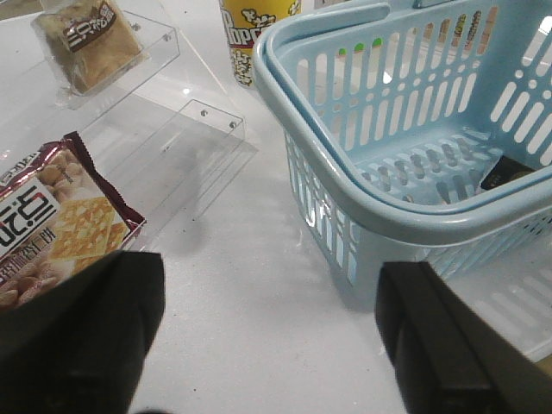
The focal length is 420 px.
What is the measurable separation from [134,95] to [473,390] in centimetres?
59.3

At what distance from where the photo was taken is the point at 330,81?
395mm

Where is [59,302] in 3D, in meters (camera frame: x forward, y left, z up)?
(0.083, 0.042, -0.022)

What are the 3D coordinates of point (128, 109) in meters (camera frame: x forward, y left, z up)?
(0.571, 0.199, 0.105)

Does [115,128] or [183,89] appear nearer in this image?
[115,128]

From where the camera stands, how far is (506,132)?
48.1 centimetres

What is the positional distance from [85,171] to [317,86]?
8.87 inches

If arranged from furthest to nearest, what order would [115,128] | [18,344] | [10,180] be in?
[115,128]
[10,180]
[18,344]

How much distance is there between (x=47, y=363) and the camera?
0.235 ft

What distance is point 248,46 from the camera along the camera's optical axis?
53.6 cm

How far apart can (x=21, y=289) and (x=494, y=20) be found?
49.8 cm

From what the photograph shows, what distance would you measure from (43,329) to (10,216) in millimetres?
289

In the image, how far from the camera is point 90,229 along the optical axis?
1.217 ft

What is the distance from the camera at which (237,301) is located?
0.391m

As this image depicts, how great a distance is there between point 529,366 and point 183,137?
49.7 cm

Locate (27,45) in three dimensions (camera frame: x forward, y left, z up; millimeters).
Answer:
(672, 393, 225)

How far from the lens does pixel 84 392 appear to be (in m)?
0.071

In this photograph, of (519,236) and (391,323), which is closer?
(391,323)

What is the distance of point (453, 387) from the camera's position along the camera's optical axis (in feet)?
0.227

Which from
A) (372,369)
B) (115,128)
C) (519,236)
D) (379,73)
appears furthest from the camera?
(115,128)

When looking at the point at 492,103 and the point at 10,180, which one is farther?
the point at 492,103

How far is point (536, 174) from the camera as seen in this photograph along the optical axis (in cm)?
24.3

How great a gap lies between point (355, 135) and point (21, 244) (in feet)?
1.085
